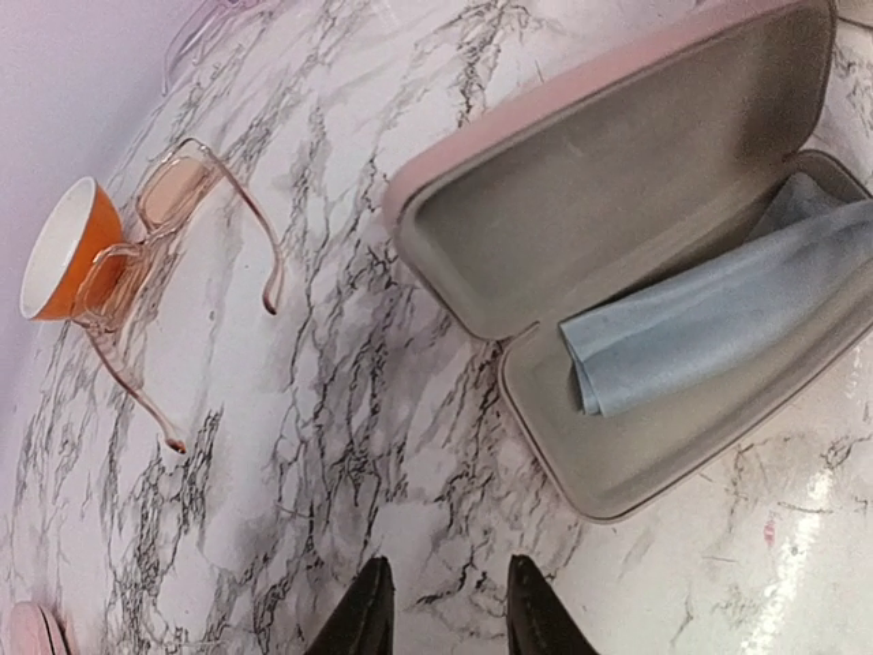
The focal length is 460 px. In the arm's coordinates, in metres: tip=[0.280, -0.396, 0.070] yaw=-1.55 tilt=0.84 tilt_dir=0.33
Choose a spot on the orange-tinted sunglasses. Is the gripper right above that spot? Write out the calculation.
Orange-tinted sunglasses: at (173, 191)
Going straight down, the gripper lands at: (507, 549)
Gap right in the picture ≈ -0.238 m
Gap up in the picture ≈ 0.228 m
Picture right, in the arm's axes = (cos(yaw), sin(yaw)) = (cos(-1.55), sin(-1.55)) = (0.021, -1.000)
Picture up, in the arm's axes = (-sin(yaw), cos(yaw)) = (1.000, 0.021)
Move = gap right · picture right + gap up · picture up = -0.238 · (0.021, -1.000) + 0.228 · (1.000, 0.021) = (0.223, 0.243) m
Target = tip + move = (0.280, -0.396) + (0.223, 0.243) = (0.503, -0.153) m
Distance to move = √(0.223² + 0.243²) = 0.330 m
Lined up (within 0.02 m)? 0.330 ≥ 0.02, so no
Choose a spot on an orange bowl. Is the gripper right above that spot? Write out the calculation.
Orange bowl: at (60, 246)
Going straight down, the gripper lands at: (507, 549)
Gap right in the picture ≈ -0.346 m
Gap up in the picture ≈ 0.192 m
Picture right, in the arm's axes = (cos(yaw), sin(yaw)) = (cos(-1.55), sin(-1.55)) = (0.021, -1.000)
Picture up, in the arm's axes = (-sin(yaw), cos(yaw)) = (1.000, 0.021)
Move = gap right · picture right + gap up · picture up = -0.346 · (0.021, -1.000) + 0.192 · (1.000, 0.021) = (0.185, 0.350) m
Target = tip + move = (0.280, -0.396) + (0.185, 0.350) = (0.465, -0.046) m
Distance to move = √(0.185² + 0.350²) = 0.396 m
Lined up (within 0.02 m)? 0.396 ≥ 0.02, so no
